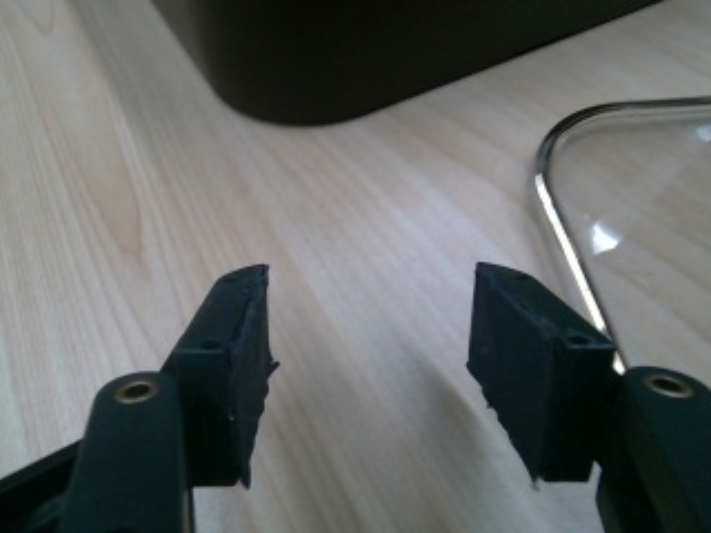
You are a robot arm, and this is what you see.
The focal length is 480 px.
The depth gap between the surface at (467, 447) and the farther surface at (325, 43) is 0.036 metres.
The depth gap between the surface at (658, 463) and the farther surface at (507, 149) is 0.109 metres.
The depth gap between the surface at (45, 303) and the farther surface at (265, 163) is 0.031 metres.
